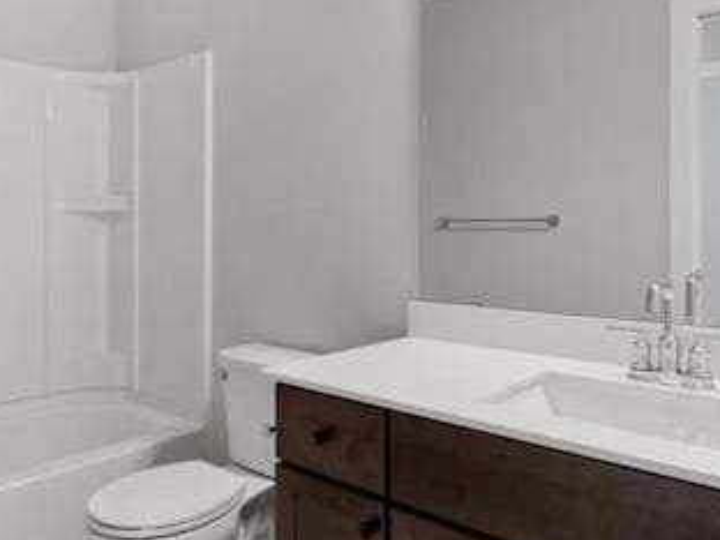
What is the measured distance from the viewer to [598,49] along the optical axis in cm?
151

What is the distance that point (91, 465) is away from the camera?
86.8 inches

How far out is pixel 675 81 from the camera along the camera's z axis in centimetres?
139

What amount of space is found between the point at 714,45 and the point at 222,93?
1.66 meters

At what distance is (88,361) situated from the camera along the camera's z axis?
287 centimetres

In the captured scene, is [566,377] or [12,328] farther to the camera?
[12,328]

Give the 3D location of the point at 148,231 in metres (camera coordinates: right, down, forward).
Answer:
(-0.90, -0.17, 2.74)

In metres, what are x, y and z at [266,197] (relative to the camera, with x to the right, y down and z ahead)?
(-0.33, -0.26, 2.28)

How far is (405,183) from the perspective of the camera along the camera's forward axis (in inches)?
73.7

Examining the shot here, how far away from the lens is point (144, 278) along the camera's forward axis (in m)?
2.78

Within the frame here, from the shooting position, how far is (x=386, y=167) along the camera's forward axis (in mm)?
1913

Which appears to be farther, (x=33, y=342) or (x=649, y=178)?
(x=33, y=342)

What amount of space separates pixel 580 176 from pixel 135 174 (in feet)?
6.42

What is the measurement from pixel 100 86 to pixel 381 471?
92.9 inches

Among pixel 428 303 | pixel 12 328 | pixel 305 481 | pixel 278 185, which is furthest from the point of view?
pixel 12 328

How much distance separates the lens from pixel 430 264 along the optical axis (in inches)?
71.9

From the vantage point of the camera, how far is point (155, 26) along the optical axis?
275 centimetres

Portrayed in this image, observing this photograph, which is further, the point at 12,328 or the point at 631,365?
the point at 12,328

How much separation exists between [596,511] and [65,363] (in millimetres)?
2457

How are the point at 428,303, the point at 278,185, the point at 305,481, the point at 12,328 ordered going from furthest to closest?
the point at 12,328 → the point at 278,185 → the point at 428,303 → the point at 305,481

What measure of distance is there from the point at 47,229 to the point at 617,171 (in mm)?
2304

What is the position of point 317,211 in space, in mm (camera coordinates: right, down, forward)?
(-141, -194, 2105)

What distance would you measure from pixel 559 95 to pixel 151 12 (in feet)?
6.44
